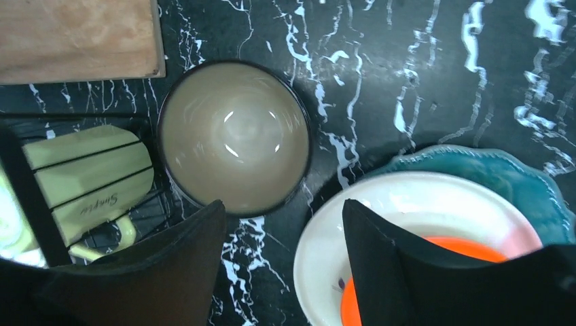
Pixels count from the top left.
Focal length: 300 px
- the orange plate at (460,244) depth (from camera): 21.9 cm
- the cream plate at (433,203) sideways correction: right 11.9 cm
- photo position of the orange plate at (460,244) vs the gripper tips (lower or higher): lower
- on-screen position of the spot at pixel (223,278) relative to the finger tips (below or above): below
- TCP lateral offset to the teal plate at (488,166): right 16.6 cm
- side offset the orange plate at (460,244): right 13.1 cm
